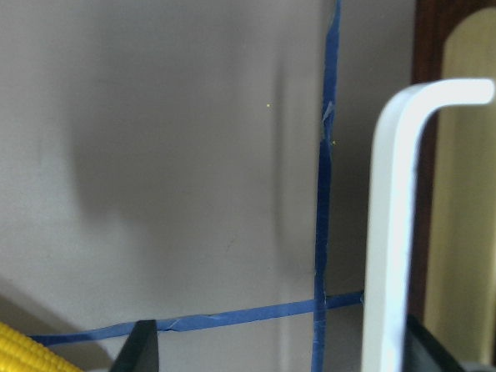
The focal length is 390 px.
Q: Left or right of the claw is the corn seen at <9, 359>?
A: Easy: left.
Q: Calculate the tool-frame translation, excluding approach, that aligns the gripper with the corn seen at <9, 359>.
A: Go 133 mm to the left and 36 mm down.
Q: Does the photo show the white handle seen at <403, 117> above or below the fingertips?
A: The white handle seen at <403, 117> appears above the fingertips in the photo.
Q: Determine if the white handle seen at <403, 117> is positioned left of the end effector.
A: no
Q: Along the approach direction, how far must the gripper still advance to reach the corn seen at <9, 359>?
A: 34 mm from the fingertips.
